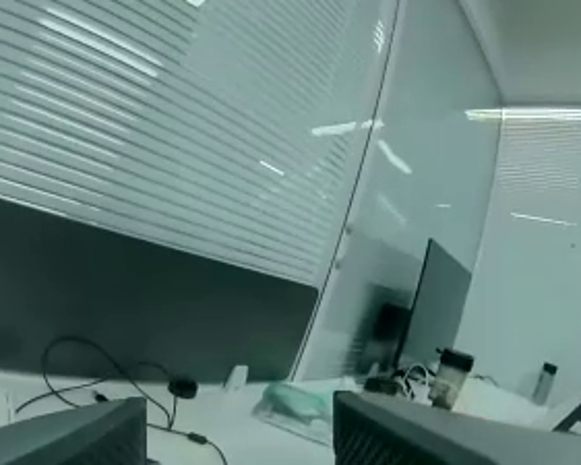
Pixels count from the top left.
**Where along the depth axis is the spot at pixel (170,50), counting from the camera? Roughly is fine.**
Looks like 47 centimetres.

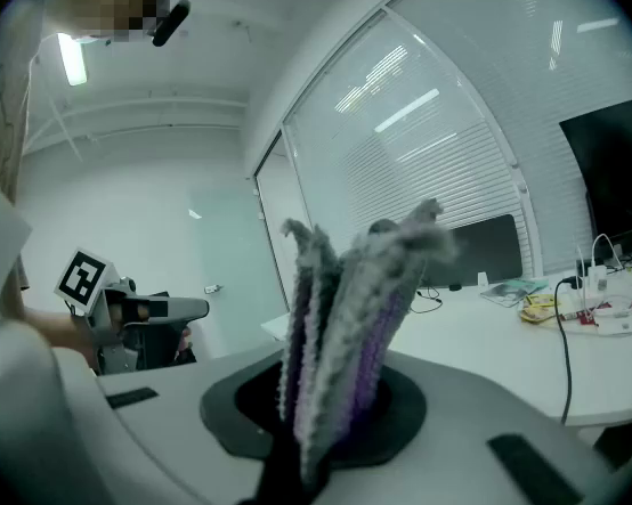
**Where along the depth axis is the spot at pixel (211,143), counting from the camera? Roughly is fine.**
Looks like 202 centimetres.

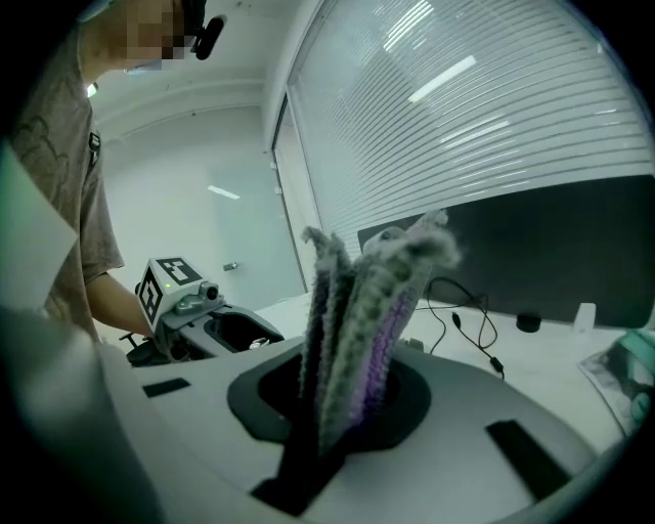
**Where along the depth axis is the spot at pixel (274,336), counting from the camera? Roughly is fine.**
Looks like 18 centimetres.

